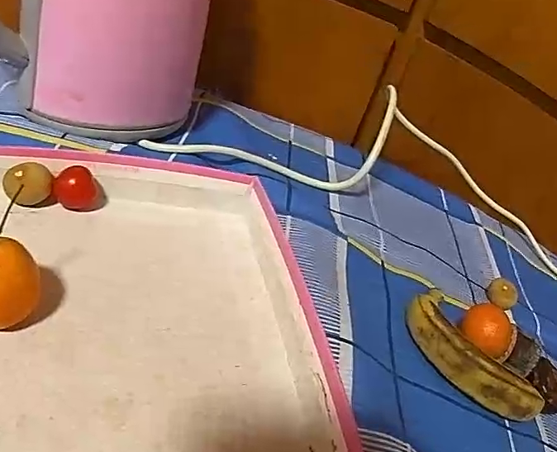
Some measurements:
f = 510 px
Operator: What distance separates the small red fruit from the camera, in centimeters?
Robot: 27.4 cm.
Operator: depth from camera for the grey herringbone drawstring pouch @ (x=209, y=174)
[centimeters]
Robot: I don't see the grey herringbone drawstring pouch anywhere in the frame.
Operator: Can the camera see the small yellow-green fruit right now? Write 1 for yes and 0 for no.
Robot: 1
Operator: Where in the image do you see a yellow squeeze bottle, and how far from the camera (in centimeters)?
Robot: I don't see any yellow squeeze bottle in this image.
Operator: At which pixel can you see the pink-rimmed tray, and how far away, in centimeters?
Robot: (x=182, y=340), 22.7 cm
